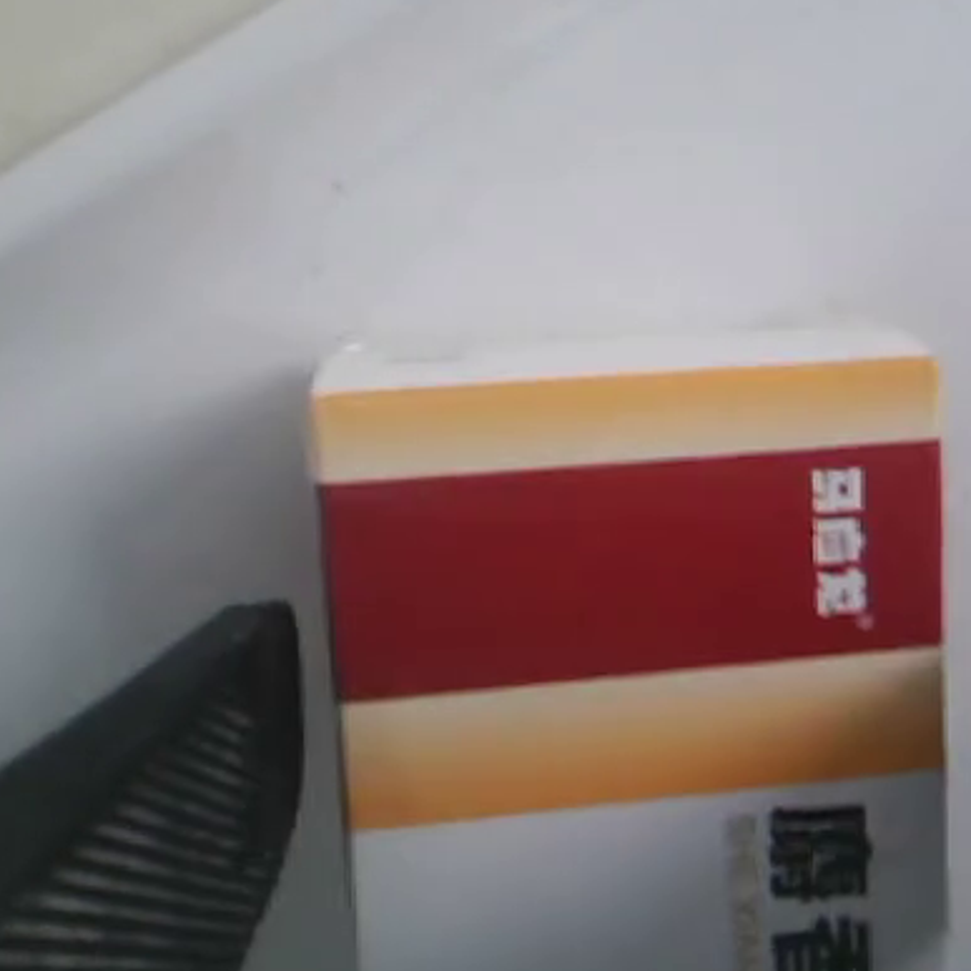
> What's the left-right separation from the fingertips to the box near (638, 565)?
0.3 centimeters to the left
